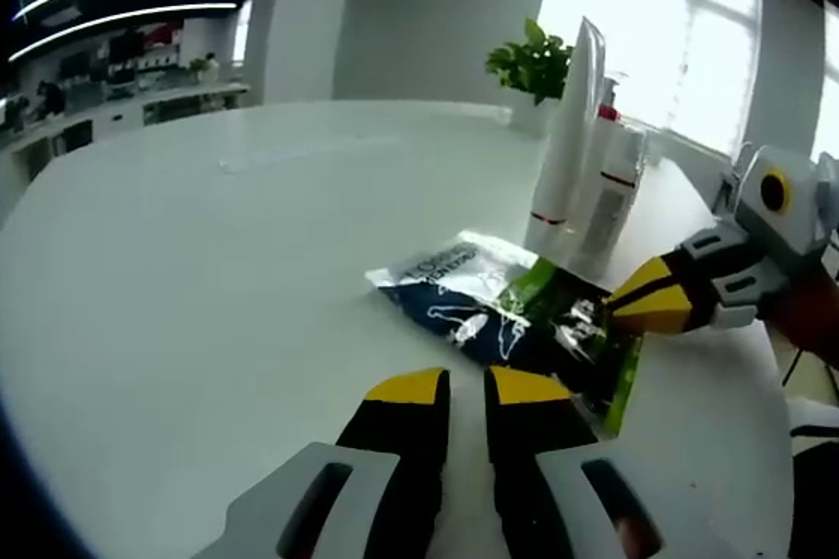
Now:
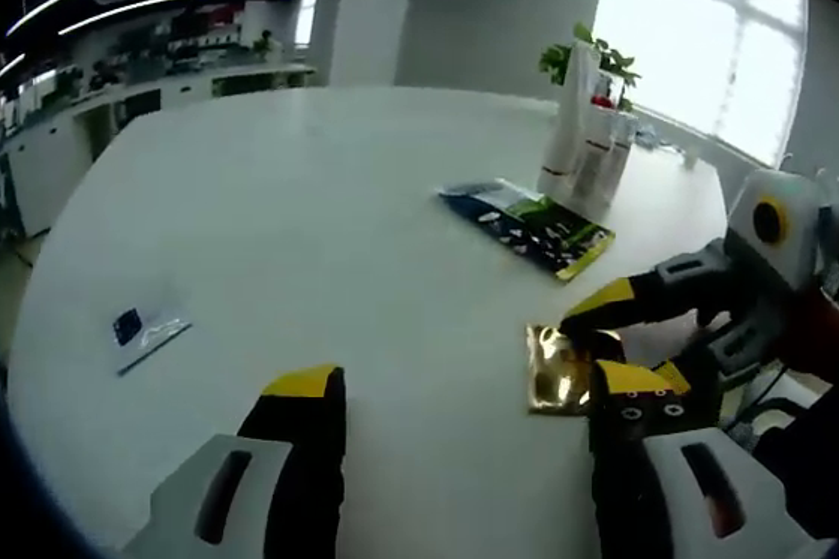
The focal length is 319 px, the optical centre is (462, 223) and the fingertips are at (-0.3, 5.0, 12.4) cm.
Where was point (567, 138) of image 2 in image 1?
[568, 171]
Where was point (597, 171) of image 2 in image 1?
[616, 216]
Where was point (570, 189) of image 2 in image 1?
[575, 243]
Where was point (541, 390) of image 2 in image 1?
out of view
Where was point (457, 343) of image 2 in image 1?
out of view
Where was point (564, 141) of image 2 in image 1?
[564, 176]
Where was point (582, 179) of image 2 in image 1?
[594, 228]
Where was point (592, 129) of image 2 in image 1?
[605, 156]
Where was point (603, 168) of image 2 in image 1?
[622, 210]
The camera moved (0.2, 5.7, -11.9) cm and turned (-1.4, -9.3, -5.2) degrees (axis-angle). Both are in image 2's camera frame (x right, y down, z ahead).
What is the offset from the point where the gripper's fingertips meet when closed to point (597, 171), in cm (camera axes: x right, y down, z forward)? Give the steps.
Same point in image 1: (616, 216)
Lens distortion: small
Corrected for the turn = (616, 216) rotated by (1.4, 9.3, 5.2) degrees = (686, 225)
Shift in x = 686 - 597 = 89 px
Pixels from centre = 686 - 462 = 224 px
Depth = (focal length * move right - pixels from centre * move ahead) / shift = (319 * 0.2 - 224 * (-11.9)) / 89 = (63.8 - (-2665.6)) / 89 = 2729.4 / 89 = 30.7 cm
Right of the camera ≈ 13.9 cm
Down from the camera ≈ -5.4 cm
From the fingertips = (right, down, depth) - fingertips = (13.9, -5.4, 30.7) - (-0.3, 5.0, 12.4) = (14.2, -10.4, 18.3) cm
Between the fingers? no
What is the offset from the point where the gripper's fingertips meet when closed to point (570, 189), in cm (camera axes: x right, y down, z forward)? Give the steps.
Same point in image 1: (575, 243)
Lens distortion: small
Corrected for the turn = (575, 243) rotated by (1.4, 9.3, 5.2) degrees = (635, 250)
Shift in x = 635 - 570 = 65 px
Pixels from centre = 635 - 462 = 173 px
Depth = (focal length * move right - pixels from centre * move ahead) / shift = (319 * 0.2 - 173 * (-11.9)) / 65 = (63.8 - (-2058.7)) / 65 = 2122.5 / 65 = 32.7 cm
Right of the camera ≈ 11.5 cm
Down from the camera ≈ -3.6 cm
From the fingertips = (right, down, depth) - fingertips = (11.5, -3.6, 32.7) - (-0.3, 5.0, 12.4) = (11.8, -8.6, 20.3) cm
Between the fingers? no
